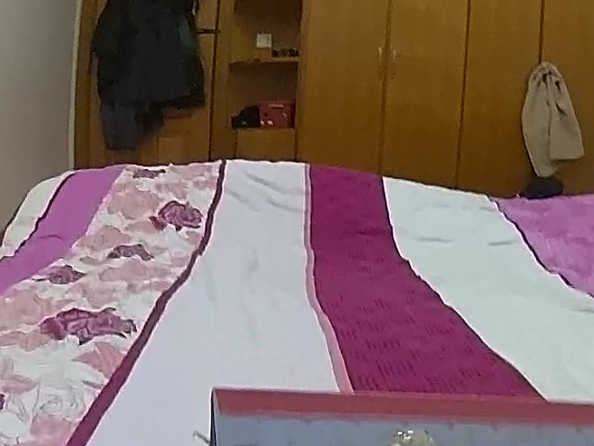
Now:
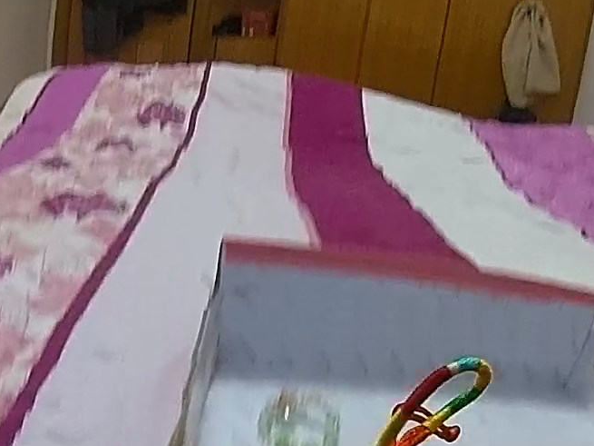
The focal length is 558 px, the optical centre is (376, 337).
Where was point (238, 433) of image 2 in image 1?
out of view
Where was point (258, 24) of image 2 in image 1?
[277, 114]
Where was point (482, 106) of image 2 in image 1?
[507, 182]
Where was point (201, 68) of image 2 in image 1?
[216, 166]
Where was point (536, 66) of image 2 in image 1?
[558, 133]
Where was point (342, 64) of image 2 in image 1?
[364, 149]
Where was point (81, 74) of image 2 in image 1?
[94, 176]
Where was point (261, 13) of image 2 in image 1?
[279, 102]
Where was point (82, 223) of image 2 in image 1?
[85, 348]
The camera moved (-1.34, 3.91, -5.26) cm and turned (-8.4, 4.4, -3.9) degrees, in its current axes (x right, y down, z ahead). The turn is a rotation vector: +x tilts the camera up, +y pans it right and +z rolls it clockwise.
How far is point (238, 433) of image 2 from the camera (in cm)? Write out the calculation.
Match in image 1: out of view, so can't triangulate
Depth by eye ~ 30.1 cm
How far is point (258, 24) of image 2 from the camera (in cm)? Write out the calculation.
Match in image 1: (277, 114)
Lens distortion: too large to triangulate
Depth by eye ~ 248.7 cm
